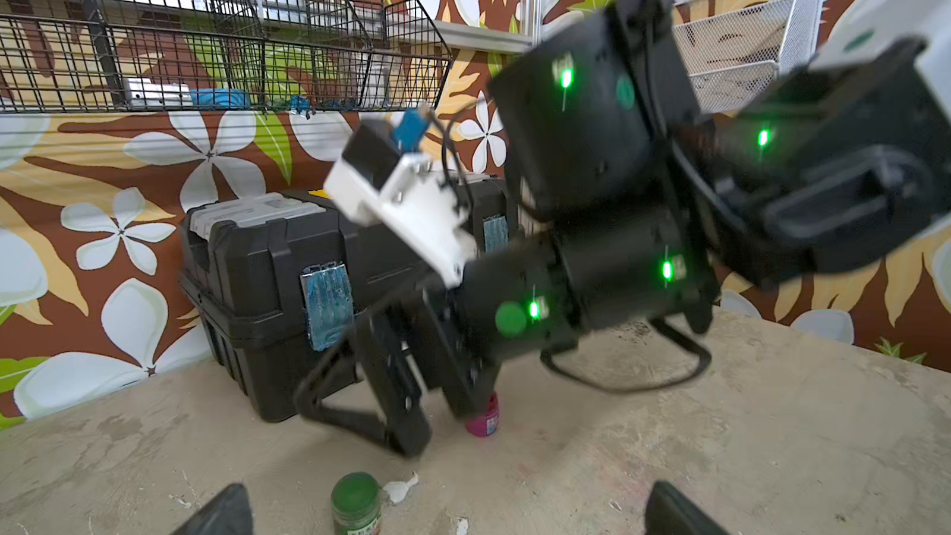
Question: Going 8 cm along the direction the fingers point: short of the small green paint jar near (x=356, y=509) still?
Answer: yep

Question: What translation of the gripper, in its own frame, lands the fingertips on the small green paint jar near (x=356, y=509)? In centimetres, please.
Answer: 6.5 cm to the left, then 16.4 cm down, then 11.4 cm forward

